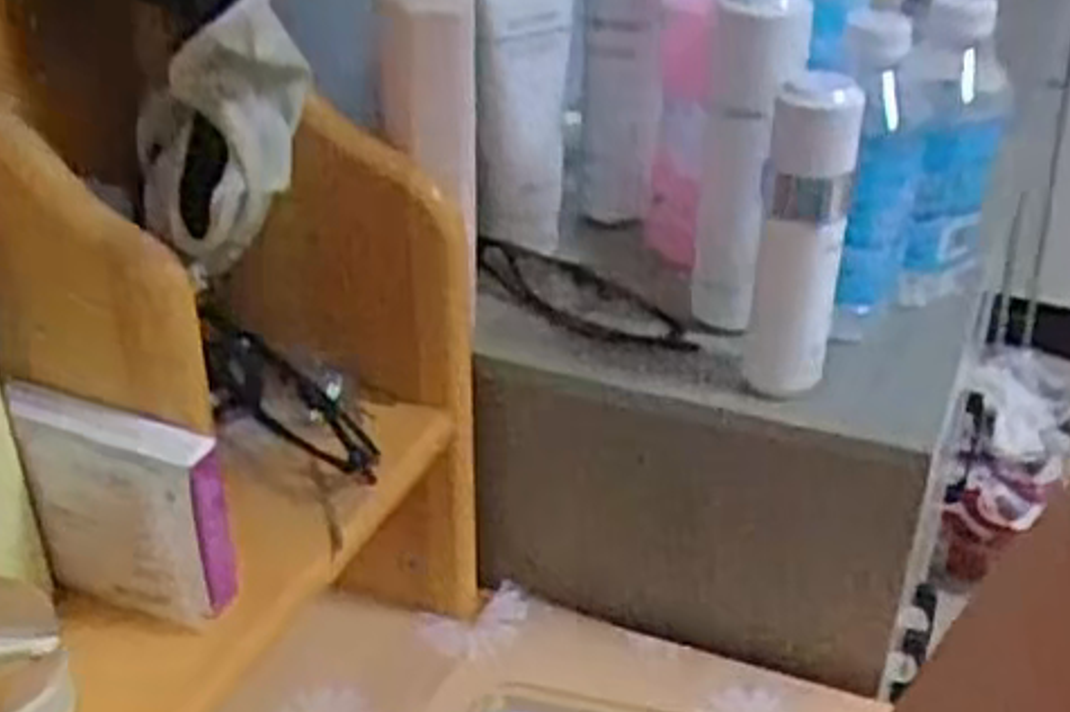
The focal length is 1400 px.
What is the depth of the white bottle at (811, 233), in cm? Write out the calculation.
Edges: (823, 71), (782, 397)
Real span ≈ 14.8 cm
Span in the image = √((823 - 782)² + (397 - 71)²) = 329 px
Distance from the camera = focal length × real span / span in the image = 1400 × 14.8 / 329 = 63.0 cm
